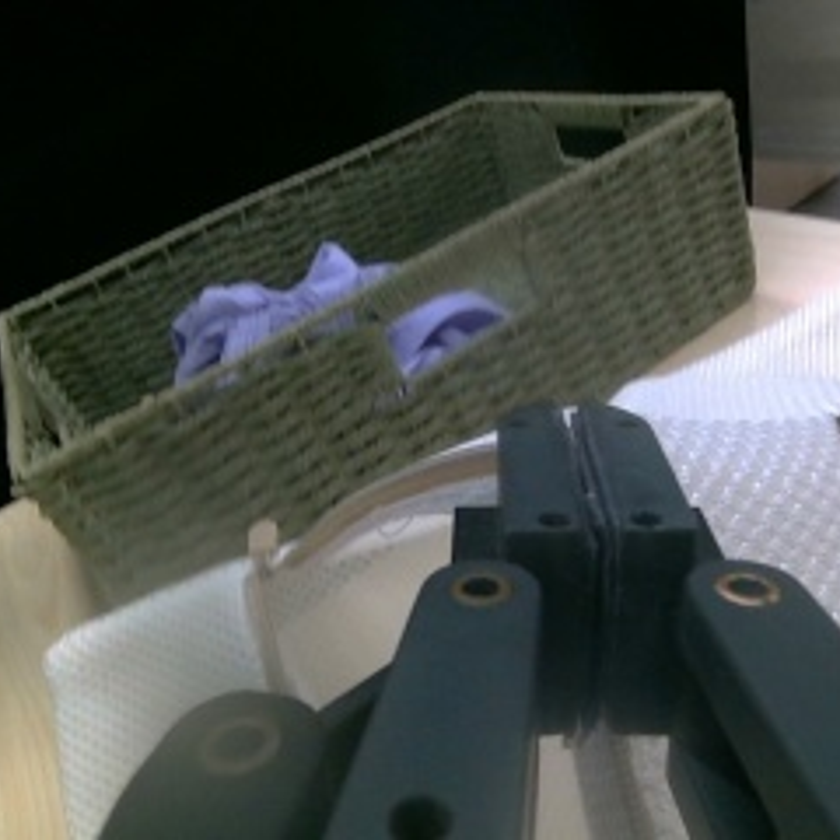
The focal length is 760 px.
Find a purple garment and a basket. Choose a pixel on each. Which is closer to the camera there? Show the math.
Purple garment: at (239, 313), depth: about 39.7 cm
Basket: at (544, 201), depth: about 35.9 cm
Depths: 35.9 < 39.7
Closer: basket
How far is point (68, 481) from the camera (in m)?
0.28
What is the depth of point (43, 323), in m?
0.48
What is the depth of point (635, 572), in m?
0.08
